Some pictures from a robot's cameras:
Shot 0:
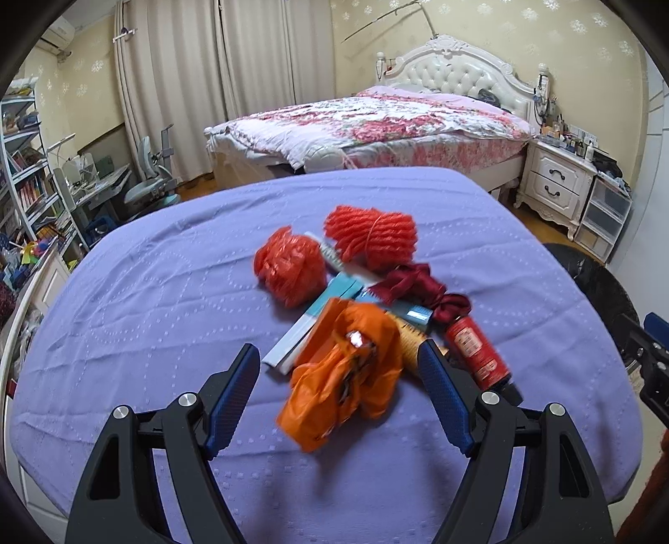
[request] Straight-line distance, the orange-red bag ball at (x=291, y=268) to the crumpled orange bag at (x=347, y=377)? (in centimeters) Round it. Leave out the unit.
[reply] 9
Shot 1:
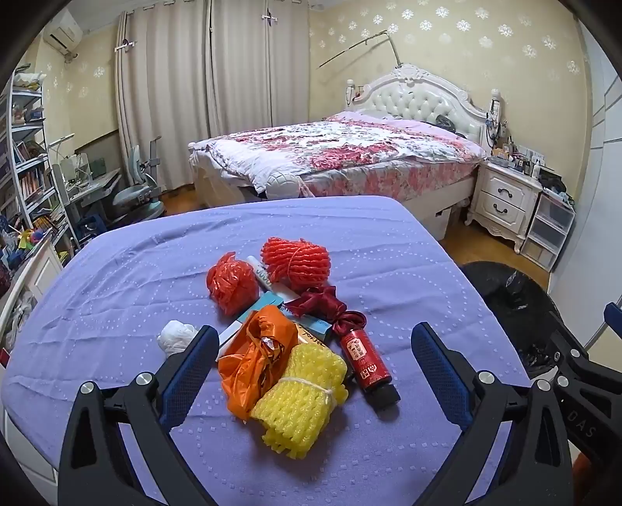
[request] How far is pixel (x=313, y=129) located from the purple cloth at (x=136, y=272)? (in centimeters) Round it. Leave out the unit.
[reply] 158
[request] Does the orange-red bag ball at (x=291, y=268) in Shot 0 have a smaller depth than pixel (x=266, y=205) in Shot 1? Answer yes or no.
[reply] Yes
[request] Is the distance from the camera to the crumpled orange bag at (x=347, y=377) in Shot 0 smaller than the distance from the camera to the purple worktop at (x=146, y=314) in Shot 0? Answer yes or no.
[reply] Yes
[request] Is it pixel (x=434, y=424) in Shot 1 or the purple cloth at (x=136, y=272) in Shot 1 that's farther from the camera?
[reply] purple cloth at (x=136, y=272) in Shot 1
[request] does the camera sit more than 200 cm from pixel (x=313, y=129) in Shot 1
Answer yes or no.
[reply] No
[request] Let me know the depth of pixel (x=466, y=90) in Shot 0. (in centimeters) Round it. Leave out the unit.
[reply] 156
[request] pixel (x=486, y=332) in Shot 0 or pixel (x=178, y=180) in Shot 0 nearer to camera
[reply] pixel (x=486, y=332) in Shot 0
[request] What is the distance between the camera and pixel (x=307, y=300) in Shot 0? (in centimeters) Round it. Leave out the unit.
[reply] 20
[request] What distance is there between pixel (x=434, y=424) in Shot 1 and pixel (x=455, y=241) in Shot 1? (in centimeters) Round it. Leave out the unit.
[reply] 164
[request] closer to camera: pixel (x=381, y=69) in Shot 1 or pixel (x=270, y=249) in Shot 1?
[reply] pixel (x=270, y=249) in Shot 1
